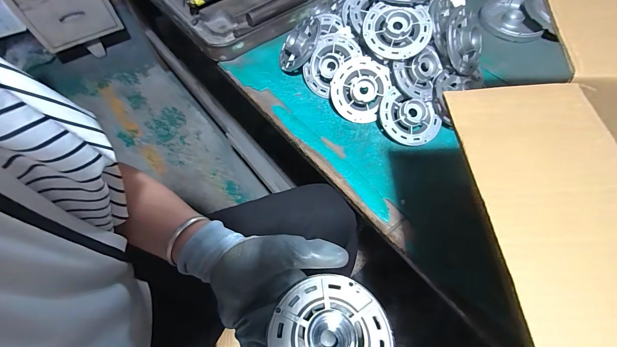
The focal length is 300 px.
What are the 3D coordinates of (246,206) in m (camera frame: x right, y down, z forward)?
(-0.110, 0.057, 0.521)

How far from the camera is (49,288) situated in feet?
0.70

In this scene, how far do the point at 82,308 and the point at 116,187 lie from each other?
0.334 feet

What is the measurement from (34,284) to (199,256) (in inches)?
4.81

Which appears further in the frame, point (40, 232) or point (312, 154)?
point (312, 154)

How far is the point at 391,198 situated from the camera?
1.522ft

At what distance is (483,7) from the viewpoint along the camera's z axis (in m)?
0.71

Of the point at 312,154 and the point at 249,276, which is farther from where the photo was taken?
the point at 312,154

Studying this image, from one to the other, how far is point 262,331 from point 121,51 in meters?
1.90

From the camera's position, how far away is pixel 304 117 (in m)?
0.54

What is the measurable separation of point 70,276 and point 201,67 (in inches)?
58.08

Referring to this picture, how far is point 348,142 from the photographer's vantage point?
51.3 cm

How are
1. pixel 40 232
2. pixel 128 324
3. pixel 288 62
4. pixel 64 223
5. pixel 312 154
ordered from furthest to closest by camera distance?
pixel 288 62 → pixel 312 154 → pixel 128 324 → pixel 64 223 → pixel 40 232

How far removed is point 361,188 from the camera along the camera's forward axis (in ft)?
1.55

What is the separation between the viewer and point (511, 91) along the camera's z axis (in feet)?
0.93

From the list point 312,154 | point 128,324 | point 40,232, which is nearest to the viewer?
point 40,232

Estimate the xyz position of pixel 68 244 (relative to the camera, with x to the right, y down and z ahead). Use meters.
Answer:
(-0.187, 0.055, 0.232)

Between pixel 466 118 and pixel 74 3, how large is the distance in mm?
1786

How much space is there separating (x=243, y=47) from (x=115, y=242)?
462 millimetres

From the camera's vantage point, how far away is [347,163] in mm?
494

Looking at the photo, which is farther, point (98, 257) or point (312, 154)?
point (312, 154)

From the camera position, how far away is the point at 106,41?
163.9cm

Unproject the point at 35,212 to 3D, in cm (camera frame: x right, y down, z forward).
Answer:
(-19.2, 2.8, 20.9)
